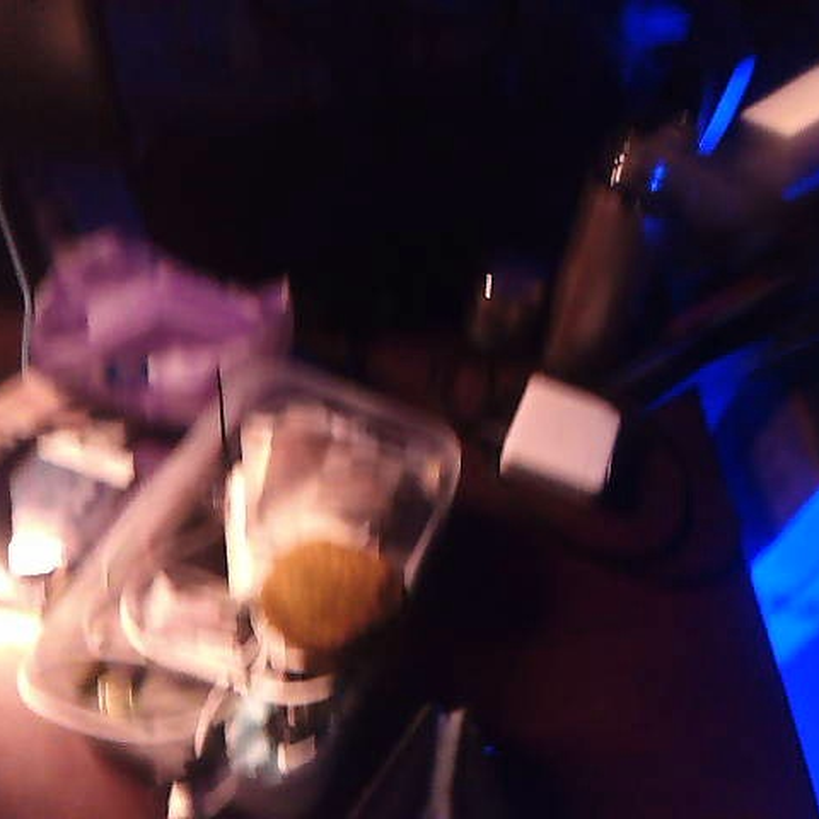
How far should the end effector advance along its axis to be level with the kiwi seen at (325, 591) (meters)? 0.214 meters
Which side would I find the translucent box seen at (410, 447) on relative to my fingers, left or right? left
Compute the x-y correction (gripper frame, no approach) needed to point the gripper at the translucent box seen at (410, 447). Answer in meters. left by 0.060 meters; down by 0.159 meters
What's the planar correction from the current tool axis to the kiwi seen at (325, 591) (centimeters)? left by 8.6 centimeters; down by 17.3 centimeters
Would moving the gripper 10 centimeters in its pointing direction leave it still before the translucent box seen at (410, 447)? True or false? true
